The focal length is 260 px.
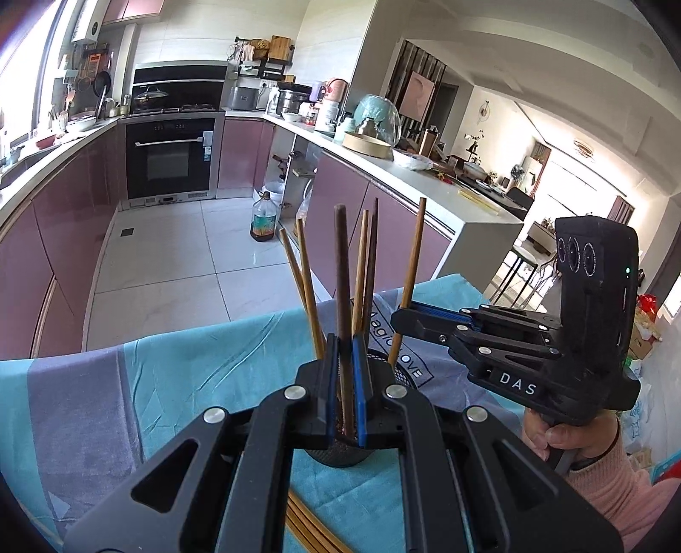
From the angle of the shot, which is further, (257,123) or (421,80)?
(421,80)

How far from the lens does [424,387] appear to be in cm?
29.4

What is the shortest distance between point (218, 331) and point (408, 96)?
11.634ft

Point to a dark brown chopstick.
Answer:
[341,264]

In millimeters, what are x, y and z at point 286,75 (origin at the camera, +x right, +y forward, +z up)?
(-518, 1876, 1855)

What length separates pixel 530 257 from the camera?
171.5 cm

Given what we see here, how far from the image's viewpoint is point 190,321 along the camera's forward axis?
104.1cm

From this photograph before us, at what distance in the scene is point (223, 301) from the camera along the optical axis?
1.197m

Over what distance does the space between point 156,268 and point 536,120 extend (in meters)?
5.912

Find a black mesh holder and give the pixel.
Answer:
[404,374]

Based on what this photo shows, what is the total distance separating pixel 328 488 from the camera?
17.8 cm

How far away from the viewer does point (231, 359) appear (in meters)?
0.257

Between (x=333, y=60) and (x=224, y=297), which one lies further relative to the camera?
(x=333, y=60)

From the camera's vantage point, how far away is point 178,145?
1.486m

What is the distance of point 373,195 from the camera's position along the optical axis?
0.886m

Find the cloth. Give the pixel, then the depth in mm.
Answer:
[192, 383], 218 mm

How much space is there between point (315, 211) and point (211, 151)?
1.148m

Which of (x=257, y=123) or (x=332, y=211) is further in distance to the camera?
(x=257, y=123)

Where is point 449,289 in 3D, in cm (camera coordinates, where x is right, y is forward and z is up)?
(21.0, 48.5, -2.7)

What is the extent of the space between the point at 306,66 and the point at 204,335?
226.8 cm
